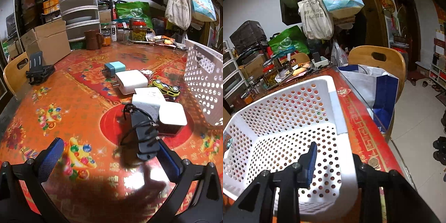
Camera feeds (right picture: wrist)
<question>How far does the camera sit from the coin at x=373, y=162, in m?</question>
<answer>About 0.176 meters.</answer>
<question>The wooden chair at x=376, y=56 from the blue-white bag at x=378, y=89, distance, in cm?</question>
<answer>About 25.4 centimeters.</answer>
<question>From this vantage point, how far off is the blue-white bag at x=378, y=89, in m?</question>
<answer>About 0.468 meters.</answer>
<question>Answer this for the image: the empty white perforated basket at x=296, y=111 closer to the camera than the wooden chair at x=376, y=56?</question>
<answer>Yes.</answer>
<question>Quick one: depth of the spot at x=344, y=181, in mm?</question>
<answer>About 64 millimeters.</answer>
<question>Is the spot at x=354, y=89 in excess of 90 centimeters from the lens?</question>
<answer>No.</answer>
